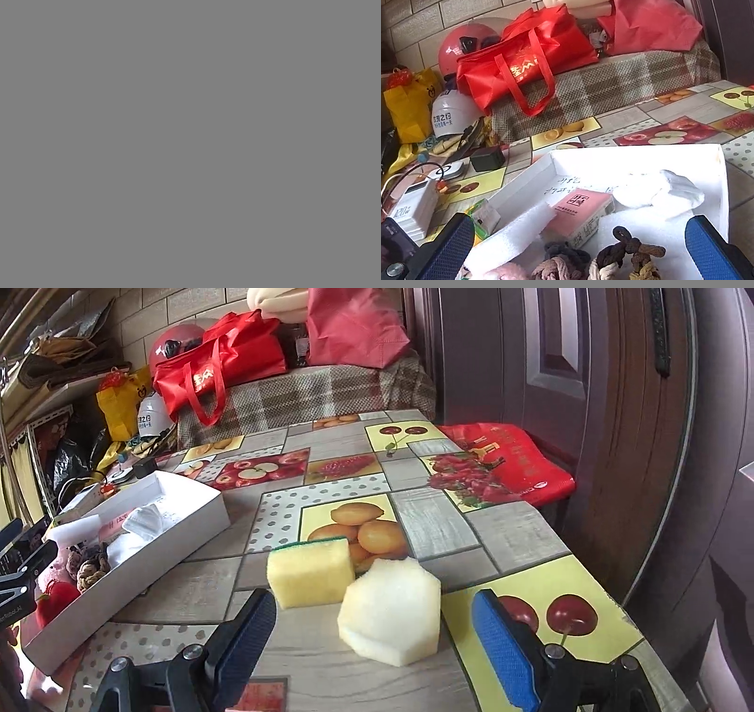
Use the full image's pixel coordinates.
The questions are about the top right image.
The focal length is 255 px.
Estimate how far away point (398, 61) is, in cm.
89.3
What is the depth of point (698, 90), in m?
0.59
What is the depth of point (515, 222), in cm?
17.8
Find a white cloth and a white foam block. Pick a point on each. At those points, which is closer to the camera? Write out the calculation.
White cloth: at (661, 188), depth ~ 20.6 cm
White foam block: at (513, 233), depth ~ 16.6 cm
Depths: 16.6 < 20.6
Answer: white foam block
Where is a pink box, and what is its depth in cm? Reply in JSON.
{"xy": [583, 213], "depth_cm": 24.0}
